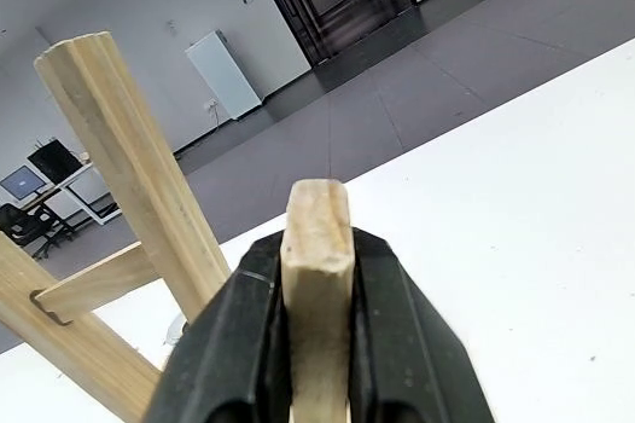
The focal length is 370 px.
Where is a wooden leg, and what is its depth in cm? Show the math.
Pixel: (135, 186)
Edge pixels: (111, 190), (171, 154)
Size in pixels = sqrt((171 - 111)**2 + (190 - 154)**2) = 70 px
Actual size ~ 3.2 cm
Depth = focal length * actual size / size in pixels = 370 * 3.2 / 70 = 16.9 cm
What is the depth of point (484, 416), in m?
0.054
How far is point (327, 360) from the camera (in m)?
0.074
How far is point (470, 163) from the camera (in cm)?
35.4
